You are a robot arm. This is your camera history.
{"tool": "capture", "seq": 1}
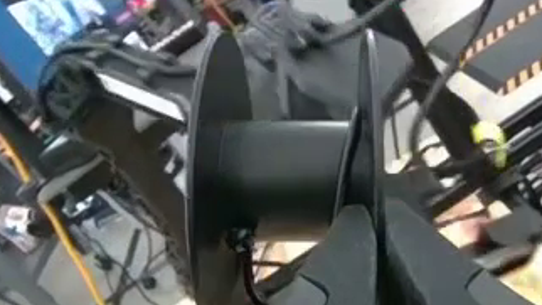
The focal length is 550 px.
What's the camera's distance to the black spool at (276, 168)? Approximately 13 centimetres.
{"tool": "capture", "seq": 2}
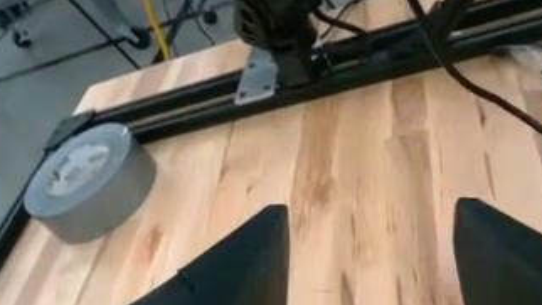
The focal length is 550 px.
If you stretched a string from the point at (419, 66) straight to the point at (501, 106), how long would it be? Approximately 11 centimetres.
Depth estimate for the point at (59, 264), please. Approximately 61 centimetres.
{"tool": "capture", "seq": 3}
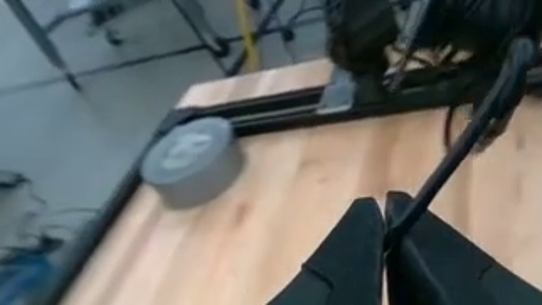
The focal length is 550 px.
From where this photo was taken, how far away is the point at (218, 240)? Approximately 68 centimetres.
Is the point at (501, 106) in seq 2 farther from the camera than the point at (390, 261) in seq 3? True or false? True.
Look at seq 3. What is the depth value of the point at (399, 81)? Approximately 71 centimetres.
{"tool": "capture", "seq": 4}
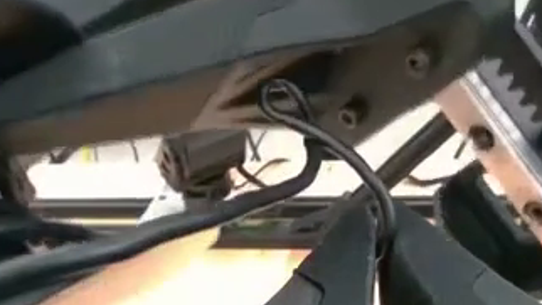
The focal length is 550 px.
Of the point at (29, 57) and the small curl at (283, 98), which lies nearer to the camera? The point at (29, 57).
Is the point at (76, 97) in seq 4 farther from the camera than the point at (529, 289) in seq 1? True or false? False.
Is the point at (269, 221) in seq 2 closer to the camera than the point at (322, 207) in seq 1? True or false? True.
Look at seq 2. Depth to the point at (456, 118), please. Approximately 49 centimetres.
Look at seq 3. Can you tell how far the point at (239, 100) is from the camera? Approximately 90 centimetres.
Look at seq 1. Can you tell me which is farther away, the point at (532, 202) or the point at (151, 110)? The point at (532, 202).
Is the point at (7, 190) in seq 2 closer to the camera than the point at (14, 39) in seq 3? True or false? True.
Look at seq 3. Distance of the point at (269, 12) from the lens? Approximately 302 centimetres.
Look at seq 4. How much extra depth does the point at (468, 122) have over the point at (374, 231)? Approximately 3 centimetres.
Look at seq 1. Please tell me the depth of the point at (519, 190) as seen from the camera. Approximately 65 centimetres.
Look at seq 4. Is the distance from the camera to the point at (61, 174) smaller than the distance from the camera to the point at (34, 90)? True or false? False.
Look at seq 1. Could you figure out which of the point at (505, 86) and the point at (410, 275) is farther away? The point at (505, 86).
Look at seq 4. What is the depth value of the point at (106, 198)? Approximately 73 centimetres.
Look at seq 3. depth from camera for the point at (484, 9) Approximately 16 centimetres.
